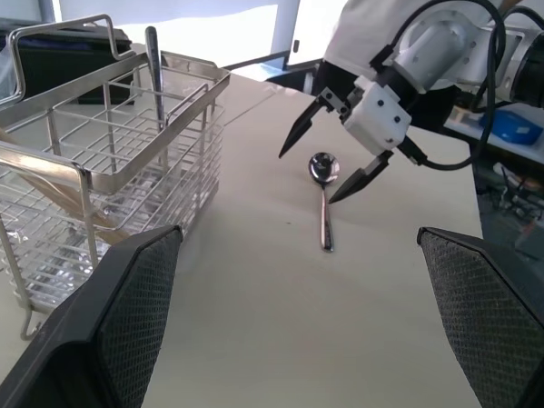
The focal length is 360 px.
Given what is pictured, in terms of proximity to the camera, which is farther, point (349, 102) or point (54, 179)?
point (349, 102)

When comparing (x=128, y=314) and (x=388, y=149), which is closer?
(x=128, y=314)

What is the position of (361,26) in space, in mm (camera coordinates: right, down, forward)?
(219, -432, 883)

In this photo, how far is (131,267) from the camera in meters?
0.070

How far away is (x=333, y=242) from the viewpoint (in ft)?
1.176

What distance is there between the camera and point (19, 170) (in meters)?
0.164

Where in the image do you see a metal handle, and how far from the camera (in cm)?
[154,74], 30.7 cm

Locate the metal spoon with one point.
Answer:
(322,196)

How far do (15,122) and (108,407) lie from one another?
19.0 centimetres

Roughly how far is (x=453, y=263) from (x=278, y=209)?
1.012 ft

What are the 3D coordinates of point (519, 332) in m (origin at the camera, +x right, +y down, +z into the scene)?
(0.043, 0.022, 0.062)

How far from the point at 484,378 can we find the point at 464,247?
0.026 meters

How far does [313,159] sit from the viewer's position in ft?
1.481

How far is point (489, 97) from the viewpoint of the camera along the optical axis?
0.314 meters

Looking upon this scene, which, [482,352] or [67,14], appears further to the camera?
[67,14]

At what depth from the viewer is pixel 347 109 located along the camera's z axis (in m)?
0.360

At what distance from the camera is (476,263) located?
0.074m

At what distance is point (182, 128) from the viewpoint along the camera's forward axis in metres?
0.229

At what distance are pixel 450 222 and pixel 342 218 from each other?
13.7 cm
